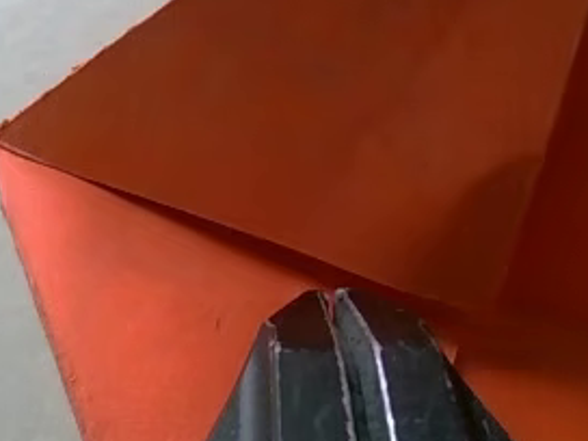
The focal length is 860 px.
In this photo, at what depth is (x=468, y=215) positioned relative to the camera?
0.10 meters

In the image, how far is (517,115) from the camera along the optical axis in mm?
93

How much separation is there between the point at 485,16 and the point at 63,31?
7.5cm

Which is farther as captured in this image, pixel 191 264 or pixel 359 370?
pixel 191 264

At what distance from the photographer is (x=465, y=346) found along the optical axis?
0.10 metres

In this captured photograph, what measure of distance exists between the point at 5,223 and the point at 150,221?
0.02 meters

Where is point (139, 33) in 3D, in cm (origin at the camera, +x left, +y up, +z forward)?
(1.8, 2.2, 10.0)

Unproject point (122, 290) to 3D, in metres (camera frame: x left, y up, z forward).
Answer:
(0.021, -0.009, 0.104)

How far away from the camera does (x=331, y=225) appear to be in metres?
0.10

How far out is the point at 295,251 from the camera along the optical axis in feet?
0.35

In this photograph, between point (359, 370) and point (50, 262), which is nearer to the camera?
point (359, 370)

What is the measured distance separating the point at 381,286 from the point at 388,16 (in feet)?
0.11

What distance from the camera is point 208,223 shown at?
0.11 meters

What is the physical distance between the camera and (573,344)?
0.10 meters

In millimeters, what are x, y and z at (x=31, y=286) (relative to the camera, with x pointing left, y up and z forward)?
(33, -8, 107)

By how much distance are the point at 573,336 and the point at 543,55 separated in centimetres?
3.6

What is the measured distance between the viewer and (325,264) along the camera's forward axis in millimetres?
108

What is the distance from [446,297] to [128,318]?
39 mm

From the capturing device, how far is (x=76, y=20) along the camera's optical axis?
140 millimetres
